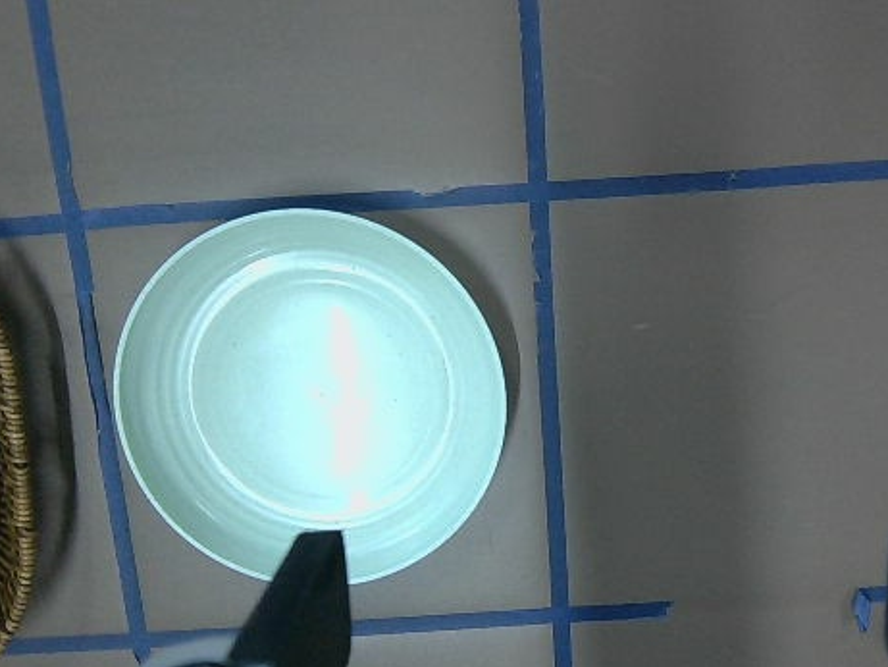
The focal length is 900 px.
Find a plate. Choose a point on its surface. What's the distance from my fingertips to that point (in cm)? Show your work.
Where the fingertips would meet: at (616, 552), depth ≈ 15.9 cm
Plate: at (311, 384), depth ≈ 47.2 cm
Ahead = object depth - fingertip depth = 47.2 - 15.9 = 31.3 cm
Right of the fingertips ≈ -13.7 cm
Down from the fingertips ≈ -1.2 cm
Distance = √(ahead² + right² + down²) = √(31.3² + (-13.7)² + (-1.2)²) = 34.2 cm
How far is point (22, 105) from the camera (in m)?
0.445
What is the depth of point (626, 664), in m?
0.516
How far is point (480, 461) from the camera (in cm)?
47.2
